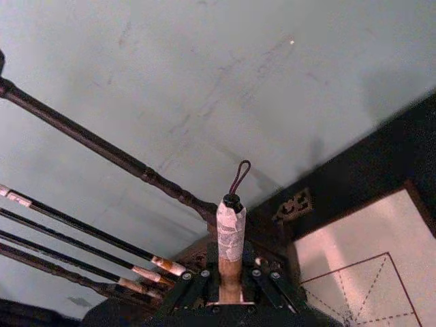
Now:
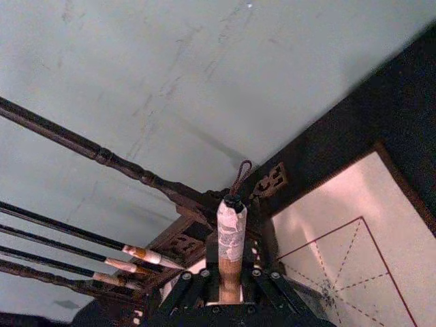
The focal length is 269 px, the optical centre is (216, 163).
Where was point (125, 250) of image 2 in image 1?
[153, 260]
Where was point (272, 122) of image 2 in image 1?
[301, 148]
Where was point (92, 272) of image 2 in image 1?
[118, 278]
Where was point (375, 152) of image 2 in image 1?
[404, 190]
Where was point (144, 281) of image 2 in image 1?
[165, 290]
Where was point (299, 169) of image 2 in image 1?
[325, 196]
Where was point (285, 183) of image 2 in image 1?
[310, 209]
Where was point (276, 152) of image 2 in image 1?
[302, 176]
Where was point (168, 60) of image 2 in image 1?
[209, 85]
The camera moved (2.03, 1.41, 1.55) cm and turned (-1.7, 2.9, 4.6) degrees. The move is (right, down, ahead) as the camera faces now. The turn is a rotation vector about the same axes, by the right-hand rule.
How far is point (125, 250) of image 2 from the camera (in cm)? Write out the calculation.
In image 1: (153, 260)
Lens distortion: small
With the camera's turn undone = (153, 260) rotated by (1.7, -2.9, -4.6) degrees = (147, 257)
Disparity in x = 147 - 125 = 22 px
Pixels from centre = 147 - 216 = -69 px
Depth = (focal length * move right - pixels from centre * move ahead) / disparity = (269 * 2.03 - (-69) * 1.55) / 22 = (546.07 - (-106.95)) / 22 = 653.02 / 22 = 29.7 cm
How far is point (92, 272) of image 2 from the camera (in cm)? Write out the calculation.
In image 1: (118, 278)
Lens distortion: small
With the camera's turn undone = (118, 278) rotated by (1.7, -2.9, -4.6) degrees = (113, 279)
Disparity in x = 113 - 92 = 21 px
Pixels from centre = 113 - 216 = -103 px
Depth = (focal length * move right - pixels from centre * move ahead) / disparity = (269 * 2.03 - (-103) * 1.55) / 21 = (546.07 - (-159.65)) / 21 = 705.72 / 21 = 33.6 cm
